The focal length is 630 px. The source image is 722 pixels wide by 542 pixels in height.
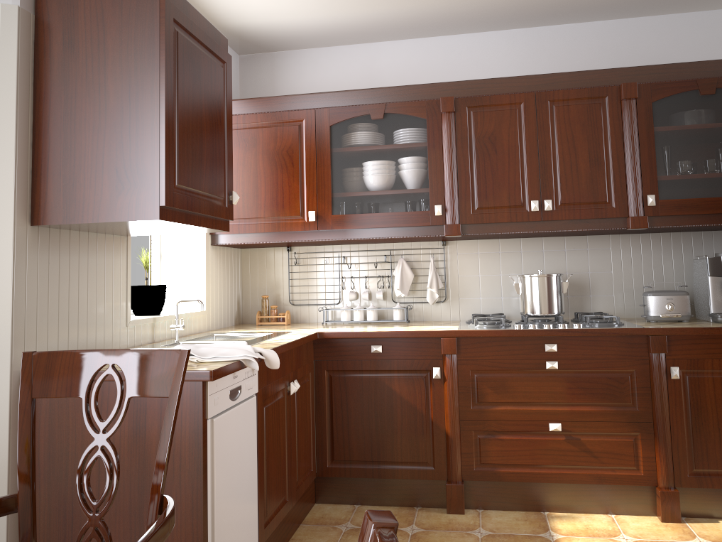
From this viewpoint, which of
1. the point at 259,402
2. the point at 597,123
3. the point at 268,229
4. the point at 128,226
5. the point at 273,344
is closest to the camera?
the point at 128,226

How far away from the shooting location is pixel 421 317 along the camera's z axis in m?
3.55

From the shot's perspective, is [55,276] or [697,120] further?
[697,120]

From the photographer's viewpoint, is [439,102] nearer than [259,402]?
No

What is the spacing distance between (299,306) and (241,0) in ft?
5.56

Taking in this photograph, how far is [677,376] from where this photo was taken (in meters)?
2.75

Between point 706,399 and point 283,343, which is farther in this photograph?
point 706,399

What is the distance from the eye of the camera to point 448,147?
3044mm

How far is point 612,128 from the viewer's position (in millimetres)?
2933

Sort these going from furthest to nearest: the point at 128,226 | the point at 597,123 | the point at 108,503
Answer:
the point at 597,123 → the point at 128,226 → the point at 108,503

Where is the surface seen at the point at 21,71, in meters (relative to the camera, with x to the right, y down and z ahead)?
(-1.06, -0.62, 1.92)

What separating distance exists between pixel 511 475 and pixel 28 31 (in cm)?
259

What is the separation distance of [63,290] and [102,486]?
2.17ft

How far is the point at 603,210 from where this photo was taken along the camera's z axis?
2.94 meters

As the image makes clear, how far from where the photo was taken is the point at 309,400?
296 centimetres

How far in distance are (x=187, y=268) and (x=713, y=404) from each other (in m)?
2.53

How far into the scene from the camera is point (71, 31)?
1946 millimetres

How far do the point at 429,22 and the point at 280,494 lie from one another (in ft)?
8.09

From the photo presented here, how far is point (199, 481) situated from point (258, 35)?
2.51 metres

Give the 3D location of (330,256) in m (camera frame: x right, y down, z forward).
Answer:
(-0.18, -0.09, 3.65)

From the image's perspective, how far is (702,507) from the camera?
109 inches

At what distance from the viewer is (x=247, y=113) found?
3.28m

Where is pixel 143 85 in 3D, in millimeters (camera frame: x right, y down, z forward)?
(-672, -572, 1899)
